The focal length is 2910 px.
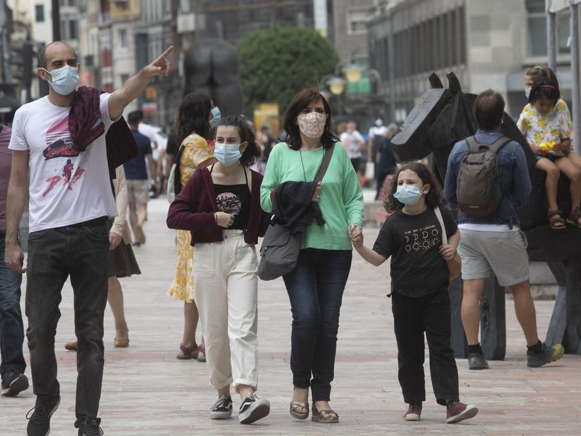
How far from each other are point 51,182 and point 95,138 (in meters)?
0.30

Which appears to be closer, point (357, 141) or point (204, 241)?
point (204, 241)

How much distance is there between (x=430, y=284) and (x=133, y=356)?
586 centimetres

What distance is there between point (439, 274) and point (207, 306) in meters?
1.34

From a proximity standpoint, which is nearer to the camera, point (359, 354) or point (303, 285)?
point (303, 285)

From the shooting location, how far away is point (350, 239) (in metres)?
14.7

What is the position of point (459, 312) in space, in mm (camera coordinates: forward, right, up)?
(19547, 1140, -638)

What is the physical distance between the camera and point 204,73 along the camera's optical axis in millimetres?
68812

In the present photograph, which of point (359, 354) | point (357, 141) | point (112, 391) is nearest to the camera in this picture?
point (112, 391)

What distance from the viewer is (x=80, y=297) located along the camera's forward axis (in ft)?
45.4

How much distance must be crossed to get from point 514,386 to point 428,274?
251 centimetres

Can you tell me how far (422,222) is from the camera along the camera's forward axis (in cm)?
1518

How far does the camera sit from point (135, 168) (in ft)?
129

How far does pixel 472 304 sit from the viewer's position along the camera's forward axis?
18.5 m

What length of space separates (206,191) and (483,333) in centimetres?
447

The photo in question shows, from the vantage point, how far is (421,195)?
15.0 meters

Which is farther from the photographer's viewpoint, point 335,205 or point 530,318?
point 530,318

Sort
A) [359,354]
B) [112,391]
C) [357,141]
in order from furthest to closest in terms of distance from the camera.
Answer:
[357,141]
[359,354]
[112,391]

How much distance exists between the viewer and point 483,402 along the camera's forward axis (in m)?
16.3

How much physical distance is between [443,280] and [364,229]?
104ft

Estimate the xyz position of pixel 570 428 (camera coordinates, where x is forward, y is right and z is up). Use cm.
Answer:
(1449, 140, -105)

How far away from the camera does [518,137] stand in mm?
19391

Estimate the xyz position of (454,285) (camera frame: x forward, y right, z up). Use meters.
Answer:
(19.72, 1.11, -0.46)
